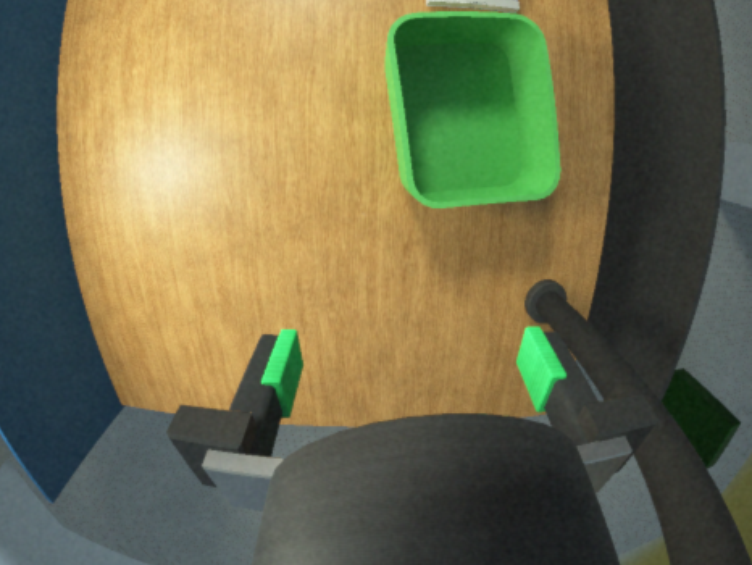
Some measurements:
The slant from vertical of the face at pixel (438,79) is 90 deg.
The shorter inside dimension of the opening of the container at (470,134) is 20.6 cm.
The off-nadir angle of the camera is 20 deg.
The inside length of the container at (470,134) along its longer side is 25.5 cm.
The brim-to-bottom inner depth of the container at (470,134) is 12.7 cm.
